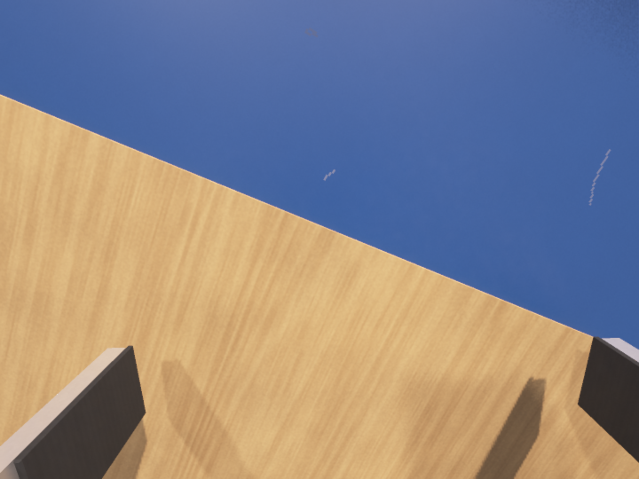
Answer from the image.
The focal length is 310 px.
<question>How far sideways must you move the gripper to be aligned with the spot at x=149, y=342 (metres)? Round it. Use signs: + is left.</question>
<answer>+0.06</answer>
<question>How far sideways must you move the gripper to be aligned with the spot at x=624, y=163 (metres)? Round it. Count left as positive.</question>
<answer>-0.06</answer>
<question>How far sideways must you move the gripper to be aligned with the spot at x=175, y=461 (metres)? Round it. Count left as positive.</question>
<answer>+0.05</answer>
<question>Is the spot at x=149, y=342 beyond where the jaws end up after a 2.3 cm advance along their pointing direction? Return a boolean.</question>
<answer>False</answer>
